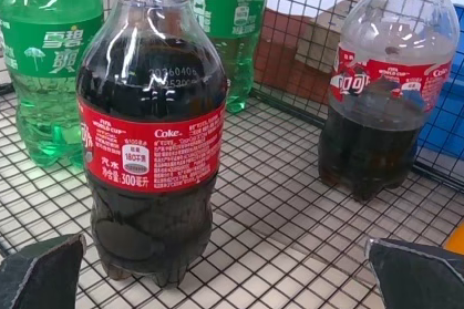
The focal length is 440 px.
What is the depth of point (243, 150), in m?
0.353
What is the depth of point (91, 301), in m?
0.234
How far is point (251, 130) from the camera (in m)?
0.379
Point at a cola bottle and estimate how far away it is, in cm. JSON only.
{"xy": [401, 32], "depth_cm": 24.1}
